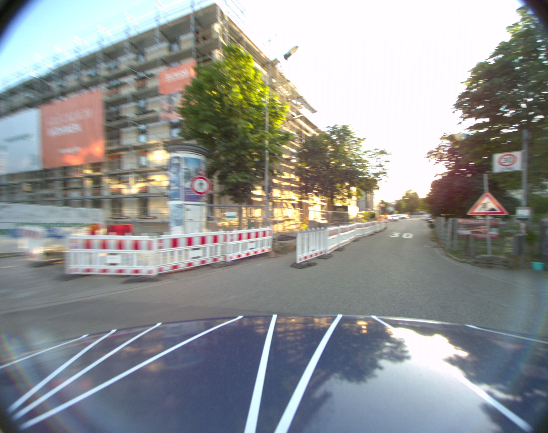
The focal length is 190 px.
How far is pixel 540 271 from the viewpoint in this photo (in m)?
5.61

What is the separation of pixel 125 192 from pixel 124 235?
9.14 metres

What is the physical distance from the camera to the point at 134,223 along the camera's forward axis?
1661 centimetres

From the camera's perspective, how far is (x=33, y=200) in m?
19.7

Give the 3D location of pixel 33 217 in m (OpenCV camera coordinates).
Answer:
(-9.12, -0.06, 7.27)

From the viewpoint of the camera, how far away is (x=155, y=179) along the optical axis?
1594 centimetres

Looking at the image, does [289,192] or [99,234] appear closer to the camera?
[99,234]

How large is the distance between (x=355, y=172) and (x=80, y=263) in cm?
1610

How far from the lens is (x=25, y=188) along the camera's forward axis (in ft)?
72.6

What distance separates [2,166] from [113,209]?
1627 centimetres

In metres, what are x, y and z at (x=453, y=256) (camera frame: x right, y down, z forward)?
(7.70, 1.64, 8.33)

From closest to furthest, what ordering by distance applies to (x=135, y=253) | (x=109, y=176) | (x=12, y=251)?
1. (x=135, y=253)
2. (x=12, y=251)
3. (x=109, y=176)

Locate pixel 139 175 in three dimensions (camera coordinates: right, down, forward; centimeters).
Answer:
(-1110, -354, 1580)

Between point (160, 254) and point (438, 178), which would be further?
point (438, 178)

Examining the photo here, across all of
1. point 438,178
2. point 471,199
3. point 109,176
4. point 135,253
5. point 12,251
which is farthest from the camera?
point 109,176

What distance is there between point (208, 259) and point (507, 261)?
1080 cm

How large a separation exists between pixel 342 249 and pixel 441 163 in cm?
976

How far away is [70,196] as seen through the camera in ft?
64.2

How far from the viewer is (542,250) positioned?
5.65 meters

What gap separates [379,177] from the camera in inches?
653

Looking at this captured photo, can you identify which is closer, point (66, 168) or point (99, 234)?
point (99, 234)

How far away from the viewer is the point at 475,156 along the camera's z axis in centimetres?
788

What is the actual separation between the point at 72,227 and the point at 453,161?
21.2m
